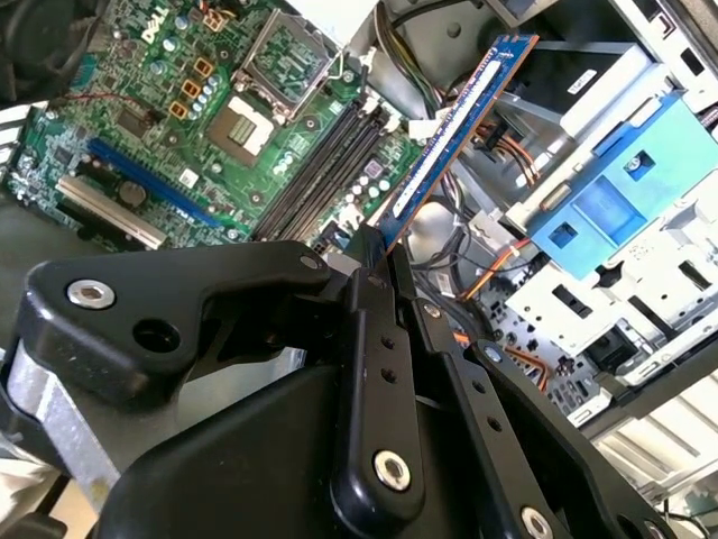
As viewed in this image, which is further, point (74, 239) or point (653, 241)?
point (74, 239)

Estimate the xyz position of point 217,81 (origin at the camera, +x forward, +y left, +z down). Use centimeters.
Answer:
(31.5, 10.1, -13.4)

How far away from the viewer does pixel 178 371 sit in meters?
0.067

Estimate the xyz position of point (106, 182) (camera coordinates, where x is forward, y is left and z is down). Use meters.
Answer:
(0.346, 0.198, -0.068)

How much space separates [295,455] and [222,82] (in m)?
0.314

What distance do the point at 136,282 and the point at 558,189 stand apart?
7.55 inches

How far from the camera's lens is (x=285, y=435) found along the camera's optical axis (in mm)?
68

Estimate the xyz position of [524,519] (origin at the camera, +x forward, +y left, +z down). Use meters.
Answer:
(0.062, -0.024, 0.036)

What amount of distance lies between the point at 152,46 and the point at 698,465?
0.738m

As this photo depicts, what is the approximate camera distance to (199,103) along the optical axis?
0.324 meters

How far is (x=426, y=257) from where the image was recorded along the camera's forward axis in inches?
15.67

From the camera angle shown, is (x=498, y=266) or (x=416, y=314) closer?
(x=416, y=314)

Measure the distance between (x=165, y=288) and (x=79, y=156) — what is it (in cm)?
33.3

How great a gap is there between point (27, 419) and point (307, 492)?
5.0cm

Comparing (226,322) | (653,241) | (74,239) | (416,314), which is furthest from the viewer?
(74,239)

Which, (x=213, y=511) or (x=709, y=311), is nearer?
(x=213, y=511)

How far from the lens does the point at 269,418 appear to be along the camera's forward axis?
6.9 cm

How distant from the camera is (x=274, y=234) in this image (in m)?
0.372

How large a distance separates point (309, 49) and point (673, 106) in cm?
22.4

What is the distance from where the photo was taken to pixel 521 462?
0.245 ft

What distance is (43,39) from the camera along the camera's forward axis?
225 millimetres

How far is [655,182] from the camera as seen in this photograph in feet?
0.658

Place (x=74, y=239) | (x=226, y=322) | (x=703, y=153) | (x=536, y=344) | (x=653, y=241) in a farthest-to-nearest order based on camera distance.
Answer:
(x=74, y=239), (x=536, y=344), (x=653, y=241), (x=703, y=153), (x=226, y=322)
